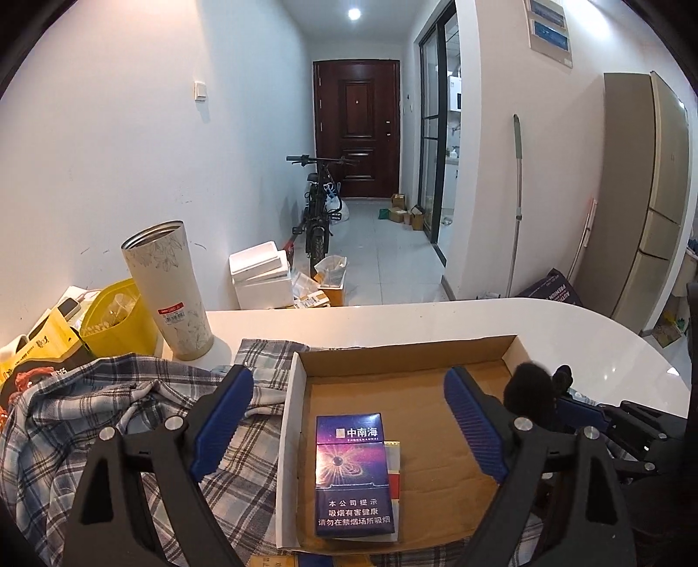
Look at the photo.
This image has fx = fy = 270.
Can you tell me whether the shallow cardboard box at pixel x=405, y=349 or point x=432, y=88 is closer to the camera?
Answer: the shallow cardboard box at pixel x=405, y=349
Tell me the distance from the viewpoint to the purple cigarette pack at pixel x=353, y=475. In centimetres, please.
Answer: 15.2 cm
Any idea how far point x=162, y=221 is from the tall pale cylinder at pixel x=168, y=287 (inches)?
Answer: 27.4 in
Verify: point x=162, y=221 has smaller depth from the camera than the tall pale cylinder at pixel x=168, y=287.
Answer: no
